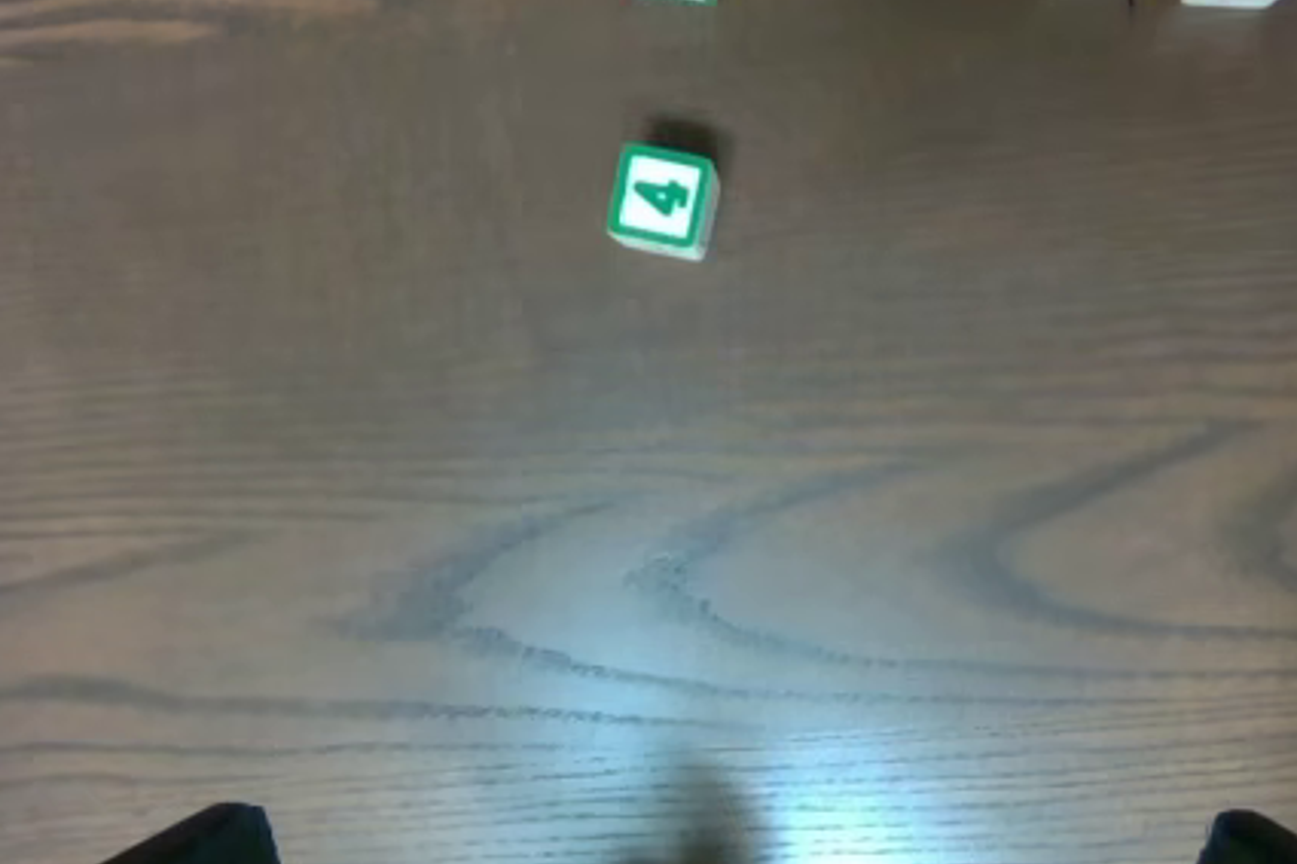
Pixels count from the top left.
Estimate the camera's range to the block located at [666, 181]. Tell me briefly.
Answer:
The block located at [666, 181] is at a depth of 31.6 centimetres.
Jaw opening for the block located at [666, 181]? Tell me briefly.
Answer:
The breadth of the block located at [666, 181] is about 3.1 centimetres.
